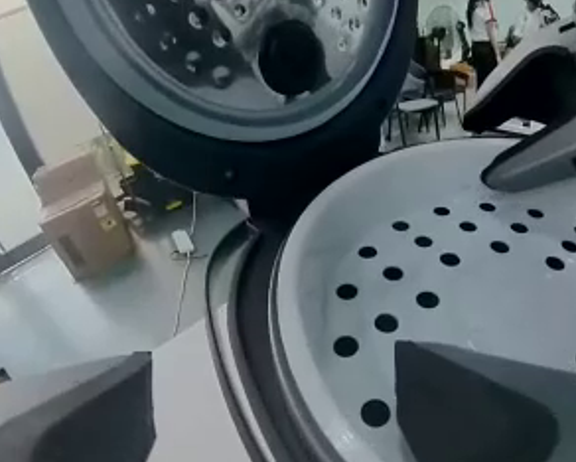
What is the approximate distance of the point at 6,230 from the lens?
1993 mm

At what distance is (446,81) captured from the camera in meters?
3.125

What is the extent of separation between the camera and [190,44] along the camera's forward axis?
127mm

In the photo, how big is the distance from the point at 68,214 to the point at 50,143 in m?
0.954

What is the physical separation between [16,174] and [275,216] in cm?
285.3

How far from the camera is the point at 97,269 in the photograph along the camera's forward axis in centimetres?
182.0

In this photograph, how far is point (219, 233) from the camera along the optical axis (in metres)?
1.921

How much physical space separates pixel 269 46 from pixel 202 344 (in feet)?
1.077

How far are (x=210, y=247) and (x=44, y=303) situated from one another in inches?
49.25

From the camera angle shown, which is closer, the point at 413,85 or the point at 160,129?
the point at 160,129

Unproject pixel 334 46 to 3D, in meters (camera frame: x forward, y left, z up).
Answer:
(0.178, -0.033, 0.124)

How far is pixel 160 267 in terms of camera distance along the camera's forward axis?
1.756 metres

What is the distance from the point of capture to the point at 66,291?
173.2 centimetres

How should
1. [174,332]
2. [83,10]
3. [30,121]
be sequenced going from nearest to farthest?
1. [83,10]
2. [174,332]
3. [30,121]

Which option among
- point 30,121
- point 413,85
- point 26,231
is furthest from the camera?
point 413,85

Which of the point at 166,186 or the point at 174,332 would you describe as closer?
the point at 174,332

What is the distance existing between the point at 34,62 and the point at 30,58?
1.79 inches

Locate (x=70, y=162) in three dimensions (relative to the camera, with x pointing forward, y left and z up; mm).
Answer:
(1787, 1556, 459)

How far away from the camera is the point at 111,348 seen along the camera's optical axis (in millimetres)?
1324

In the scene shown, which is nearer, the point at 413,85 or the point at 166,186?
the point at 166,186

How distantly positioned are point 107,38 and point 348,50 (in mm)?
156

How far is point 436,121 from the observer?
9.966 feet

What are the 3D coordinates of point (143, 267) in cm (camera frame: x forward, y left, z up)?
(178.6, 92.2, -24.7)
